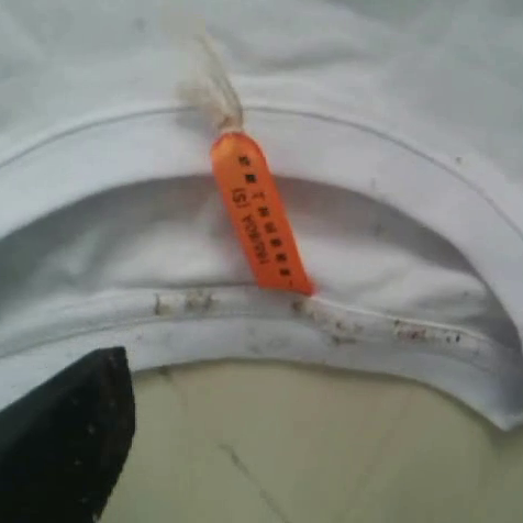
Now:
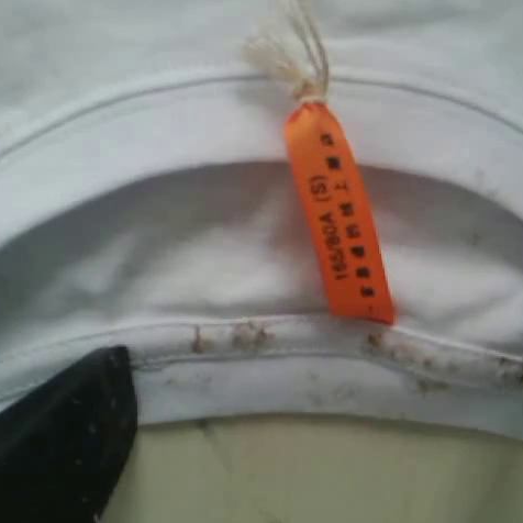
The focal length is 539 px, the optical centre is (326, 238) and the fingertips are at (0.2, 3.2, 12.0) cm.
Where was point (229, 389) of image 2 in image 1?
[185, 342]
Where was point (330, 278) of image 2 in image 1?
[255, 263]
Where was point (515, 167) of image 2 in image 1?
[403, 176]
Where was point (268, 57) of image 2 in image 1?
[197, 97]
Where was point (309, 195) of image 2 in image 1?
[232, 202]
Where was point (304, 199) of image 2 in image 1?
[228, 206]
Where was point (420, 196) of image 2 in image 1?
[330, 197]
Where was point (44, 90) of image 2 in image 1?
[22, 121]
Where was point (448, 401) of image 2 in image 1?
[356, 352]
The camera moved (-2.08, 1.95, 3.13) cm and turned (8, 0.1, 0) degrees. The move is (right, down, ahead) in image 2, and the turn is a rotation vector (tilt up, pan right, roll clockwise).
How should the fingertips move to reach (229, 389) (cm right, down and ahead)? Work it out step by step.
In image 1: (185, 342)
Lens distortion: small
With the camera's turn undone = (185, 342) rotated by (-8, -0.1, 0) degrees = (179, 423)
Parallax in x = 179 - 229 = -50 px
Pixels from centre = 179 - 326 = -147 px
Depth = (focal length * move right - pixels from centre * move ahead) / parallax = (539 * (-2.08) - (-147) * 3.13) / (-50) = (-1121.12 - (-460.11)) / (-50) = -661.01 / (-50) = 13.2 cm
Right of the camera = (x - centre x) * depth / focal length = (229 - 326) * 13.2 / 539 = -2.4 cm
Down from the camera = (y - centre y) * depth / focal length = (389 - 238) * 13.2 / 539 = 3.7 cm
From the fingertips = (right, down, depth) - fingertips = (-2.4, 3.7, 13.2) - (0.2, 3.2, 12.0) = (-2.6, 0.5, 1.2) cm
Would closing now pinch that exact spot? maybe
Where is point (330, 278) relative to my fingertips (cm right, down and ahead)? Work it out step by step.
In image 1: (255, 263)
Lens distortion: small
With the camera's turn undone = (255, 263) rotated by (-8, -0.1, 0) degrees = (253, 339)
Parallax in x = 253 - 330 = -77 px
Pixels from centre = 253 - 326 = -73 px
Depth = (focal length * move right - pixels from centre * move ahead) / parallax = (539 * (-2.08) - (-73) * 3.13) / (-77) = (-1121.12 - (-228.49)) / (-77) = -892.63 / (-77) = 11.6 cm
Right of the camera = (x - centre x) * depth / focal length = (330 - 326) * 11.6 / 539 = 0.1 cm
Down from the camera = (y - centre y) * depth / focal length = (278 - 238) * 11.6 / 539 = 0.9 cm
From the fingertips = (right, down, depth) - fingertips = (0.1, 0.9, 11.6) - (0.2, 3.2, 12.0) = (-0.1, -2.3, -0.4) cm
Would closing now pinch that exact spot? no
